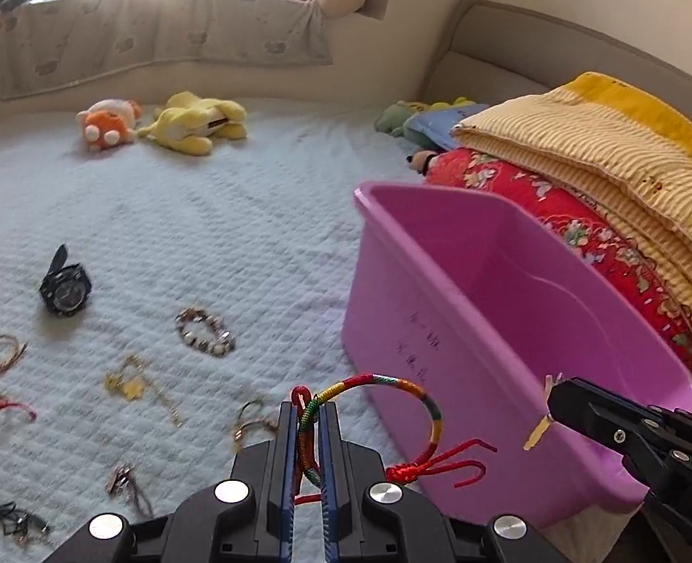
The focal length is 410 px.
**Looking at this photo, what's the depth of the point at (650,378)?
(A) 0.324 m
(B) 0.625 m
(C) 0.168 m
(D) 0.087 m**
A

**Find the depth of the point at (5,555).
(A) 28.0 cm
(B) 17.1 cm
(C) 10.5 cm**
B

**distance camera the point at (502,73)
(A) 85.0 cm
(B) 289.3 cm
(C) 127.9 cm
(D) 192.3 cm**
C

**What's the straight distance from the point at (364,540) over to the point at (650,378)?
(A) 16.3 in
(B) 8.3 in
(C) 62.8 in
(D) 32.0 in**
A

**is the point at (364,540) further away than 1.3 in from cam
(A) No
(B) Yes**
B

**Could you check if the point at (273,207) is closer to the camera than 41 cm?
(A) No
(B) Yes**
A

